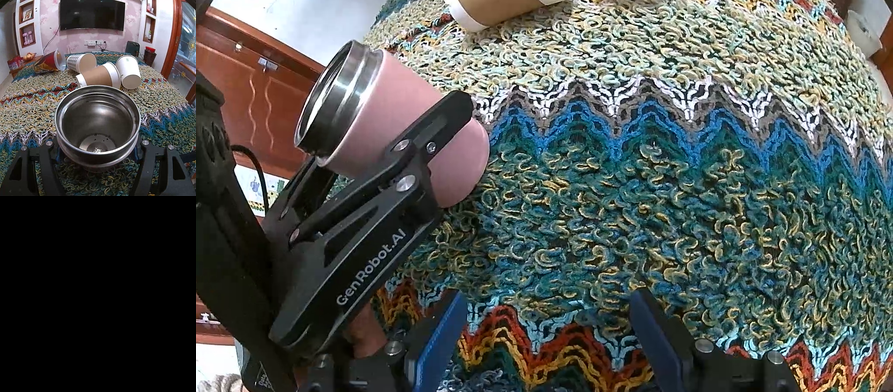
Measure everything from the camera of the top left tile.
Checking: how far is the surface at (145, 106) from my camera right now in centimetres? about 20.4 centimetres
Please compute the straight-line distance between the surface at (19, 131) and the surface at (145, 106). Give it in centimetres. about 29.4 centimetres
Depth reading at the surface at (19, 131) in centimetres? about 13.2 centimetres
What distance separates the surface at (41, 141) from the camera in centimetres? about 12.9 centimetres
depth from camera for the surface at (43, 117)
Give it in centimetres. about 16.3 centimetres
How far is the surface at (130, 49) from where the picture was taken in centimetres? about 142.0 centimetres
